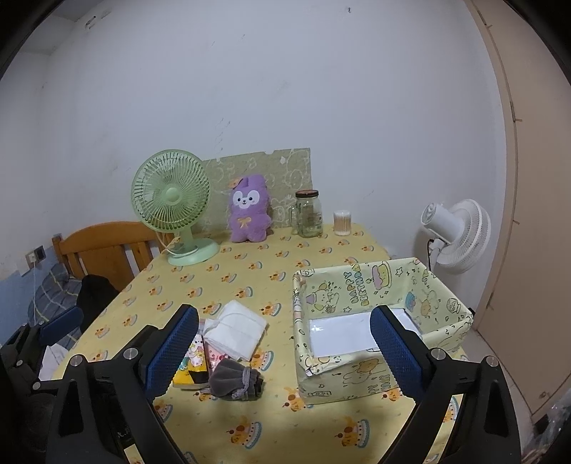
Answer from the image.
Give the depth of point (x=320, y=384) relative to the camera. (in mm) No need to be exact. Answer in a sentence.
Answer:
From the viewpoint of this photo, point (x=320, y=384) is 172 millimeters away.
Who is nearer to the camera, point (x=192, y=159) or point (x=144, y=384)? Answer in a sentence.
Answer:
The nearer to the camera, of point (x=192, y=159) and point (x=144, y=384), is point (x=144, y=384).
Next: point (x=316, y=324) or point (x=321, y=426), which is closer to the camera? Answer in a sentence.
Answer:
Of point (x=316, y=324) and point (x=321, y=426), nearest the camera position is point (x=321, y=426).
